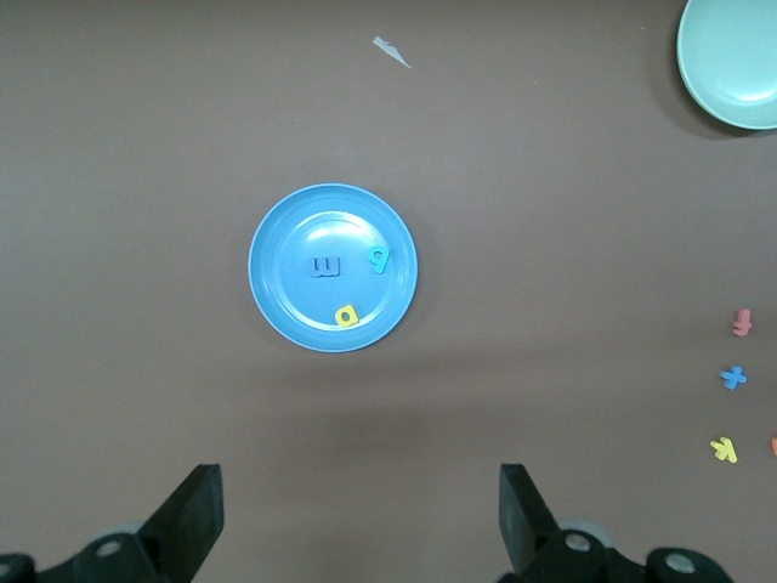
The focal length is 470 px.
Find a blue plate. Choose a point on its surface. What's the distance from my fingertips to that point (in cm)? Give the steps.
Where the fingertips would meet: pixel (362, 474), depth ≈ 16.4 cm
Blue plate: pixel (333, 261), depth ≈ 56.7 cm
Forward = object depth − fingertip depth = 56.7 − 16.4 = 40.3 cm
Right of the fingertips ≈ -6.1 cm
Down from the fingertips ≈ -10.5 cm
Total distance = √(forward² + right² + down²) = √(40.3² + (-6.1)² + (-10.5)²) = 42.1 cm
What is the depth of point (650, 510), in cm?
60.3
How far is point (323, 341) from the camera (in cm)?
56.3
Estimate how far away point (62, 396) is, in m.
0.591
